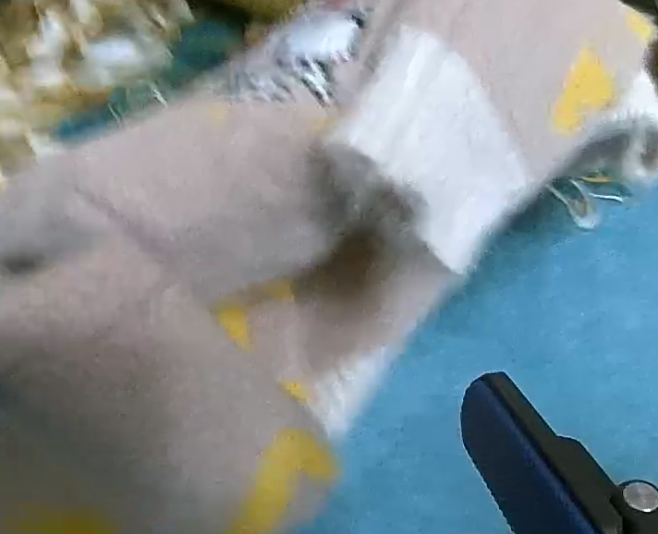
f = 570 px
As for pixel column 593, row 248 and pixel column 425, row 75, the farther away is pixel column 593, row 248.
As for pixel column 602, row 0 and pixel column 408, row 378, the farther away is pixel column 408, row 378.
As for pixel column 492, row 318 and pixel column 463, row 520, the farther away is pixel column 492, row 318.
The camera's distance to pixel column 503, row 171 comes out to 0.177 m.
The actual distance between pixel column 463, row 520 and pixel column 593, row 248 is close to 0.174 m.
The distance from pixel column 492, row 318 to pixel column 408, row 378 is 0.056 m.
The distance separating pixel column 602, row 0 and pixel column 425, row 75 is roughly 0.091 m.
